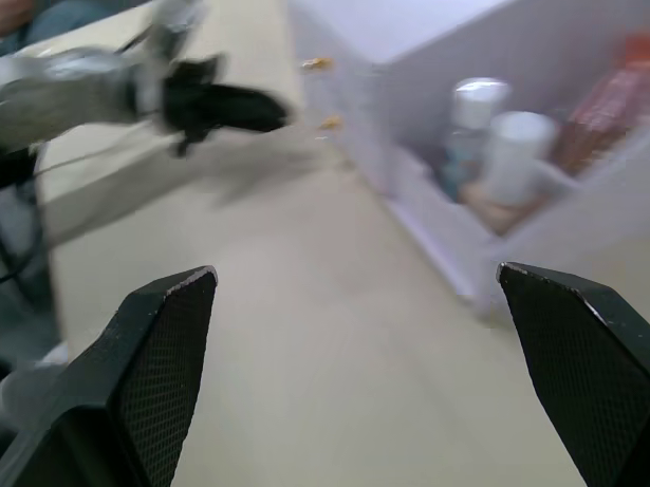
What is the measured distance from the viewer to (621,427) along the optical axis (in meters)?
0.063

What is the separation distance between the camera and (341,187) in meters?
0.353

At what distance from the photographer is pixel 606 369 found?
0.066m

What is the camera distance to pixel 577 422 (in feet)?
0.242

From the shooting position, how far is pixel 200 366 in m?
0.086

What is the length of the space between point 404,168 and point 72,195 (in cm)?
32.6

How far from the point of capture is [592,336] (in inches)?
2.73

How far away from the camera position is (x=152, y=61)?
327mm

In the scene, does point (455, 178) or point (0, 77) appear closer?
point (455, 178)

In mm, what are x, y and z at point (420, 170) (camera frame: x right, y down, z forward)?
(61, -47, 267)

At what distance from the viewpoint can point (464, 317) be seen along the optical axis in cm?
27.2

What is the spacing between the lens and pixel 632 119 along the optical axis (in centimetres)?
27.2

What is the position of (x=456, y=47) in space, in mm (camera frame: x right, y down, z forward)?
(82, -122, 255)

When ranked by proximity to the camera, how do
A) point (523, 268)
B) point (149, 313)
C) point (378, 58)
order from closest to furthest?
point (149, 313) < point (523, 268) < point (378, 58)

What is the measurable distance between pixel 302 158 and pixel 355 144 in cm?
7.4

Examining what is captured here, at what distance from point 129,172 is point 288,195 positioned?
0.174 meters

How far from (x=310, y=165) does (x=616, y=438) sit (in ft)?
1.086

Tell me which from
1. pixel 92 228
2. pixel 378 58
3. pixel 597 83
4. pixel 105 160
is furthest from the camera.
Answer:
pixel 105 160

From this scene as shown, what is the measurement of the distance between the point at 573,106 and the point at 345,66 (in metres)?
0.172

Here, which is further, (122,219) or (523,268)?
(122,219)

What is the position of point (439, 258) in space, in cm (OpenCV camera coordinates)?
(7.9, 1.0, 28.8)

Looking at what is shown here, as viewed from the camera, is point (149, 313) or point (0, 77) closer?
point (149, 313)
